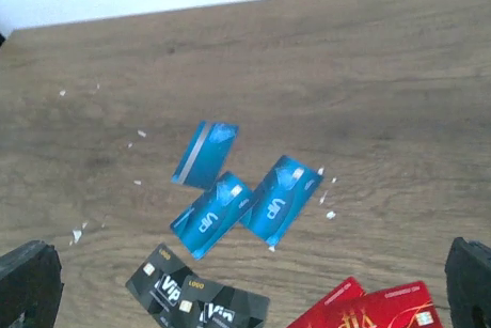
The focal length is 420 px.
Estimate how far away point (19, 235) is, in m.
0.49
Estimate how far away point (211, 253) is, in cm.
40.3
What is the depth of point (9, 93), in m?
0.67
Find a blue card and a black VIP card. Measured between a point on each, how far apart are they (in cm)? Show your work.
Blue card: pixel (206, 154), depth ~ 47.6 cm
Black VIP card: pixel (156, 282), depth ~ 40.2 cm
Difference across the image ~ 12.5 cm
Depth difference = 47.6 - 40.2 = 7.4 cm
Total distance = sqrt(difference across the image**2 + depth difference**2) = sqrt(12.5**2 + 7.4**2) = 14.5 cm
